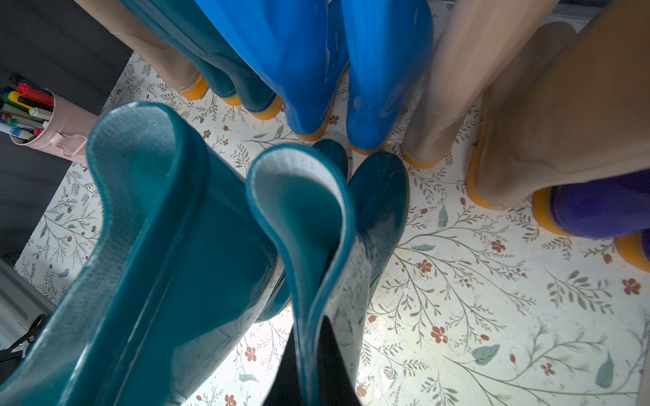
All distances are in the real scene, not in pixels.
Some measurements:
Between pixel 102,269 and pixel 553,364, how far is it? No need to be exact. Estimated: 16 inches.
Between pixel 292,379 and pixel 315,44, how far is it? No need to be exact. Estimated: 9 inches.
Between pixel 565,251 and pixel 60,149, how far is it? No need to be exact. Estimated: 29 inches.
